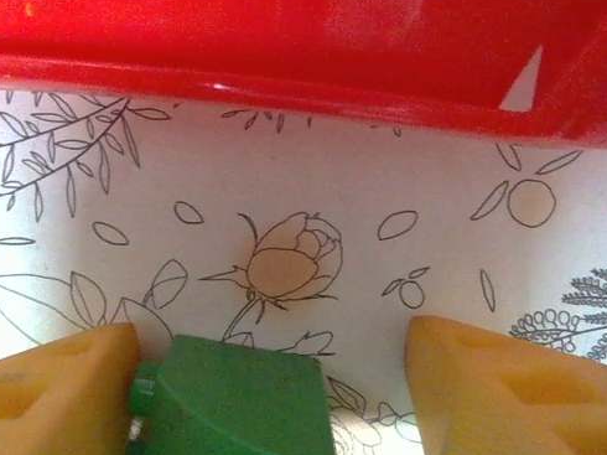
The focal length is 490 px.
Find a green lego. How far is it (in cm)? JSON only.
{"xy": [218, 399], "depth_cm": 7.4}
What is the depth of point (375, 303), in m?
0.09
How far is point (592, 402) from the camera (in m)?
0.06
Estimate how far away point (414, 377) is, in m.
0.09
